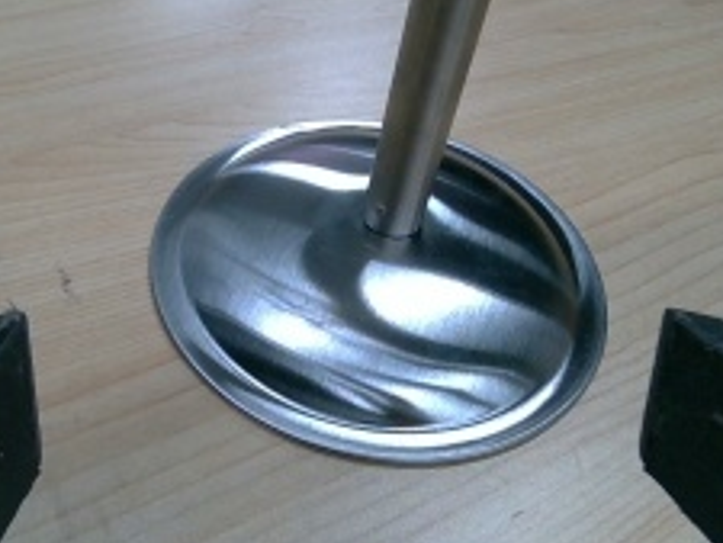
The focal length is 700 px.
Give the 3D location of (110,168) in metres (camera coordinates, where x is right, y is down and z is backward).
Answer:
(-0.091, -0.037, -0.244)

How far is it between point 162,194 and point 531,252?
128 mm

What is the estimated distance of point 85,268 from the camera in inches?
8.34

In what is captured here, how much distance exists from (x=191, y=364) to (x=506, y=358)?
0.302ft

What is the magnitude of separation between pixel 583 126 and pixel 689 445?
0.774ft

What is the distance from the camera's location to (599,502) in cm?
19.0

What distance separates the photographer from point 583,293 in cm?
23.6

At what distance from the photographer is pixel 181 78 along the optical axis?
0.944 ft

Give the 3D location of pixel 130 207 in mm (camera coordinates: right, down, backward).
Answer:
(-80, -22, -233)

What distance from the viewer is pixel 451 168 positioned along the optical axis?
0.873ft

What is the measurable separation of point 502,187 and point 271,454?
0.135 metres

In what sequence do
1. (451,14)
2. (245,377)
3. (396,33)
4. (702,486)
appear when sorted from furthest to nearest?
1. (396,33)
2. (245,377)
3. (451,14)
4. (702,486)

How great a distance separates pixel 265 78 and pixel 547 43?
0.469 ft

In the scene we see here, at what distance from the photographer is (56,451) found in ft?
0.558

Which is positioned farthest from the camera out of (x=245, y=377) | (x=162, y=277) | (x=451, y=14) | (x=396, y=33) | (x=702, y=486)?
(x=396, y=33)

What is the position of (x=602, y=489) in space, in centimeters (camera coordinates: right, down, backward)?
(6.3, 5.8, -19.2)

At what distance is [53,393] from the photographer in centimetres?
18.1

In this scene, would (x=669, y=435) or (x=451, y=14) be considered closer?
(x=669, y=435)

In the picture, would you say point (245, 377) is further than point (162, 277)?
No

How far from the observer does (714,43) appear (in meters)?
0.378

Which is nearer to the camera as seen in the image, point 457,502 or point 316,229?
point 457,502

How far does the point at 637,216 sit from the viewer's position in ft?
0.898

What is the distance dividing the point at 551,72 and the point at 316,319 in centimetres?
19.2
